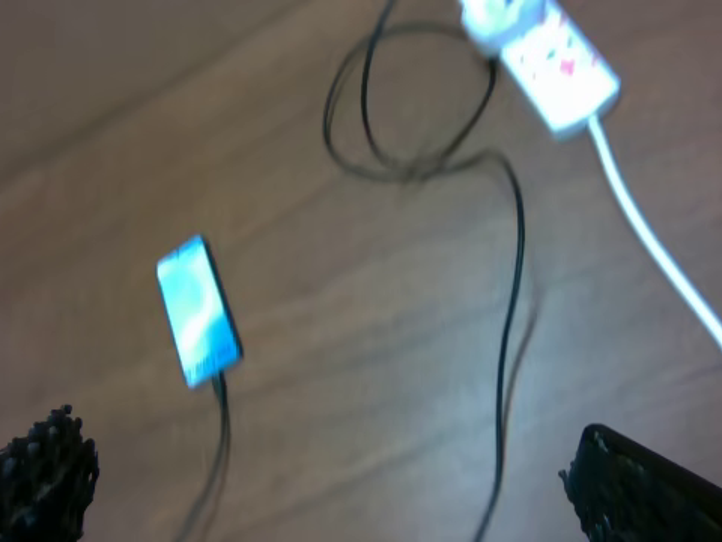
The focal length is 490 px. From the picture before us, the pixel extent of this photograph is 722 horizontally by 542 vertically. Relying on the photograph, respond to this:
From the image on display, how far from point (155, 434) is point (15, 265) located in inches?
15.08

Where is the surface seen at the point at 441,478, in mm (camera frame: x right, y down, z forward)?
(66, 170, 404)

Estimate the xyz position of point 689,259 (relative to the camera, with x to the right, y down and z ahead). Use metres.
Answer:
(0.251, -0.009, 0.381)

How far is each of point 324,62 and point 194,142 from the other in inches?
7.64

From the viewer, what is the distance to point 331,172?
526 mm

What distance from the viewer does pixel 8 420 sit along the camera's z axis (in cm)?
61.4

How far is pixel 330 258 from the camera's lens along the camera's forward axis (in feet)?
1.64

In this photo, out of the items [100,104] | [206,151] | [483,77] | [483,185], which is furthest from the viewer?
[100,104]

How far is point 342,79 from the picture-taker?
554 millimetres

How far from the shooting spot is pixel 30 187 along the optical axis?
732 mm

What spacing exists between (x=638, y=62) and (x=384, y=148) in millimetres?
238

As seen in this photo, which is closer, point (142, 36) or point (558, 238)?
point (558, 238)

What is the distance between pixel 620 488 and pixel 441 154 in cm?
42.8

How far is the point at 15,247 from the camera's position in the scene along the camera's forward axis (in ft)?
2.32

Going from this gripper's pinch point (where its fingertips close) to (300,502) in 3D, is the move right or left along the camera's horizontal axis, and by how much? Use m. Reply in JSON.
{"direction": "left", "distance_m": 0.052}

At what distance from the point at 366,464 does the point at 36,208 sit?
628 millimetres

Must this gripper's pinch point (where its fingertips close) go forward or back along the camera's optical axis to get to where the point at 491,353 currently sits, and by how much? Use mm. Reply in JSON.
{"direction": "forward", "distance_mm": 321}

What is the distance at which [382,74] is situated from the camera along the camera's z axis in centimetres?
53.5

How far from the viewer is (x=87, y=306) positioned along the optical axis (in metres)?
0.61

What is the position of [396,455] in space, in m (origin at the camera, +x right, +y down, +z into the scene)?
(0.030, 0.159, 0.423)

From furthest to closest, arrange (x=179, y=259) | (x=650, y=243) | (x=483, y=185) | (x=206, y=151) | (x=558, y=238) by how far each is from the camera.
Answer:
(x=206, y=151) → (x=179, y=259) → (x=483, y=185) → (x=558, y=238) → (x=650, y=243)

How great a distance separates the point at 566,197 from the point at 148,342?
46.9 centimetres

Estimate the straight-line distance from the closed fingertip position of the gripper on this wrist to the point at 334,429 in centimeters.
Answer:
37.2

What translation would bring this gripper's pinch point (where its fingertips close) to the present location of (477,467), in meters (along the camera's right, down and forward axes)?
(0.098, 0.124, 0.302)

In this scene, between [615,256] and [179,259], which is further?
[179,259]

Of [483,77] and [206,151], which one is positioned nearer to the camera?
[483,77]

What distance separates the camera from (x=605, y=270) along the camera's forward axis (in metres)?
0.40
